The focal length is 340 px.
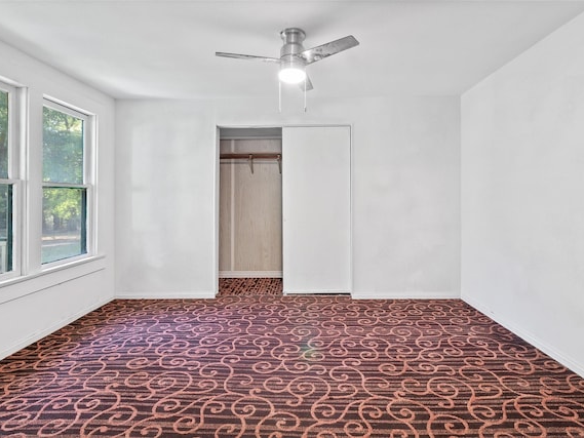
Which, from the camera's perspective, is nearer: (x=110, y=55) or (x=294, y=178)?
(x=110, y=55)

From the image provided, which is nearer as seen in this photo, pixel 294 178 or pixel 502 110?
pixel 502 110

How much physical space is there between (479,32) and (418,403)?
278 centimetres

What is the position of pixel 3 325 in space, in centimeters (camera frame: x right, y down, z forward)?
(-235, 87, 280)

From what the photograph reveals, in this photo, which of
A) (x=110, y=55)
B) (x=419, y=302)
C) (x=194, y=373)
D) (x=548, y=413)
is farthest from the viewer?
(x=419, y=302)

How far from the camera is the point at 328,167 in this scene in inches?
182

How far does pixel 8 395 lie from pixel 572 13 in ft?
15.4

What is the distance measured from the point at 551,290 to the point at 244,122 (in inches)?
149

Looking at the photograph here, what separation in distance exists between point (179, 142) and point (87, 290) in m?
2.12

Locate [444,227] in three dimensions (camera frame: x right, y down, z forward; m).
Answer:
(2.00, 0.11, 4.40)

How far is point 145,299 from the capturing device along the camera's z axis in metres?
4.54

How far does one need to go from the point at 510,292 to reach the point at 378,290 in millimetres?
1566

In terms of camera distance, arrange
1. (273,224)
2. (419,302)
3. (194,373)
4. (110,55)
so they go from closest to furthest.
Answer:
(194,373) < (110,55) < (419,302) < (273,224)

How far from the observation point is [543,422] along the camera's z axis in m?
1.93

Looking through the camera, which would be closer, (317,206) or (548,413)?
(548,413)

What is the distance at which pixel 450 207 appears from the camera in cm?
440

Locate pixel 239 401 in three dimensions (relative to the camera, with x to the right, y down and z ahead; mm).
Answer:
(-334, 1170, 2176)

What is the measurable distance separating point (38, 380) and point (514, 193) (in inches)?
167

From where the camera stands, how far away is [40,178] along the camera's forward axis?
3216 millimetres

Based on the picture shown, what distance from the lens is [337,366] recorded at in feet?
8.54

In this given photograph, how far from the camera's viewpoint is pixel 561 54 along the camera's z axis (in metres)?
2.59

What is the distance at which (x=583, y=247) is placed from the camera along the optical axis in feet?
7.86

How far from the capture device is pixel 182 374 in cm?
251
